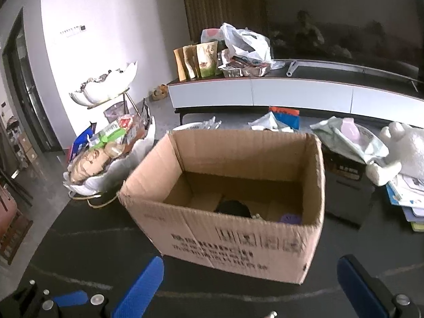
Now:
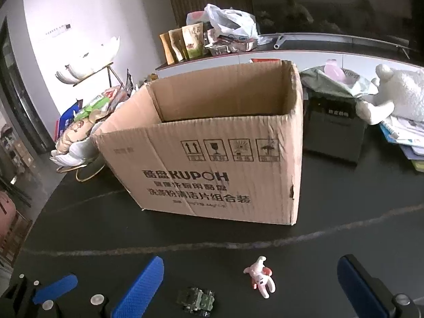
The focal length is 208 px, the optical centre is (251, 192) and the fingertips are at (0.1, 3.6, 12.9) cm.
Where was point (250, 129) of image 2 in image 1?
[281, 233]
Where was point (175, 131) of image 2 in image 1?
[212, 220]
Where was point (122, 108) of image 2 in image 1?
[146, 161]
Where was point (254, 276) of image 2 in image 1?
out of view
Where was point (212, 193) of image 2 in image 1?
[235, 260]
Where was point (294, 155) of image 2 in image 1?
[312, 248]
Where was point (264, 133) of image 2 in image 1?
[291, 236]
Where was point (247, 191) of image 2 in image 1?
[267, 263]
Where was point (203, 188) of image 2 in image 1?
[227, 255]
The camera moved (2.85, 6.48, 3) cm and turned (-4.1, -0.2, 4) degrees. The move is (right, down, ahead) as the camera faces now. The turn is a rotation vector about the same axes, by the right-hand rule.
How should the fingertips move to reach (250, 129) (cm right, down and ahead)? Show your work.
Same point in image 1: (281, 233)
Lens distortion: small
Without the rotation = (281, 233) rotated by (4.1, 0.2, -4) degrees = (284, 216)
Shift in y = 216 - 129 = 87 px
Pixels from centre = 216 - 192 = 24 px
Depth = (focal length · move down - pixels from centre · move ahead) / shift = (208 · 6.48 - 24 · 3) / 87 = (1347.84 - 72) / 87 = 1275.84 / 87 = 14.7 cm
Right of the camera ≈ 0.0 cm
Down from the camera ≈ -4.6 cm
From the fingertips = (right, down, depth) - fingertips = (0.0, -4.6, 14.7) - (0.1, 3.6, 12.9) = (-0.1, -8.2, 1.8) cm
Between the fingers? no
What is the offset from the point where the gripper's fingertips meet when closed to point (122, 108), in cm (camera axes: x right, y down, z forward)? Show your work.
Same point in image 1: (146, 161)
Lens distortion: too large to triangulate
Depth by eye ≈ 23.2 cm
Right of the camera ≈ -17.9 cm
Down from the camera ≈ -11.7 cm
From the fingertips = (right, down, depth) - fingertips = (-17.9, -11.7, 23.2) - (0.1, 3.6, 12.9) = (-18.0, -15.3, 10.3) cm
Between the fingers? no
